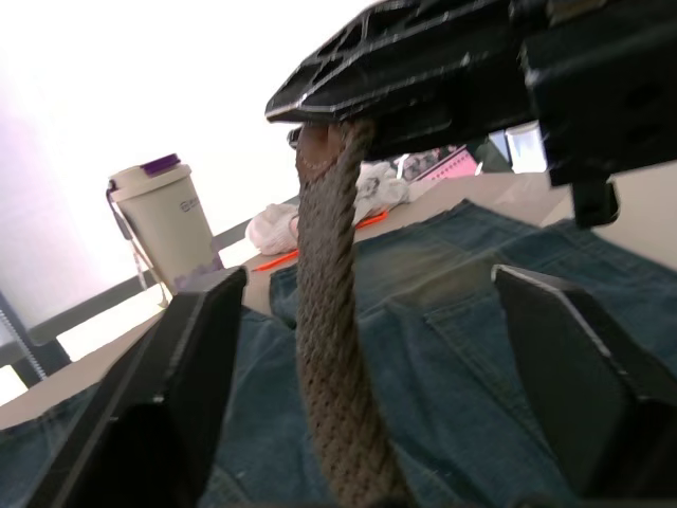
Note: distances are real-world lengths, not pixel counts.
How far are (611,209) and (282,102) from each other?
0.333 feet

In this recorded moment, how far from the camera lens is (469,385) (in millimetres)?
255

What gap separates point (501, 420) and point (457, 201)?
1.318 ft

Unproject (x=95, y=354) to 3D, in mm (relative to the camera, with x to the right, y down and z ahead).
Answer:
(-282, 115, 480)

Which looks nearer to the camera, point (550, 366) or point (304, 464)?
point (550, 366)

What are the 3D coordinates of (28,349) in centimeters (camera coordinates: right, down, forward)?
(-44.4, 13.5, 58.8)

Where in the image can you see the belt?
(327, 348)

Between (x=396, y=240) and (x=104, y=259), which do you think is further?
(x=104, y=259)

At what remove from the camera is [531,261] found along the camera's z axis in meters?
0.357

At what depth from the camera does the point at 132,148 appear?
26.99 inches

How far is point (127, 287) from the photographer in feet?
2.166

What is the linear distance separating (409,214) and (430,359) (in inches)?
13.26

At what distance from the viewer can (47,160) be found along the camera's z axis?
61.6cm

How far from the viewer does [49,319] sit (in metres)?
0.603

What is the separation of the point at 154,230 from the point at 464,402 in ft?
1.122

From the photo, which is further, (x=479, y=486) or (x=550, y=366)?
(x=479, y=486)

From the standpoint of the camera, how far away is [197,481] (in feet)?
0.230

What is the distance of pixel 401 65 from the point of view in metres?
0.095
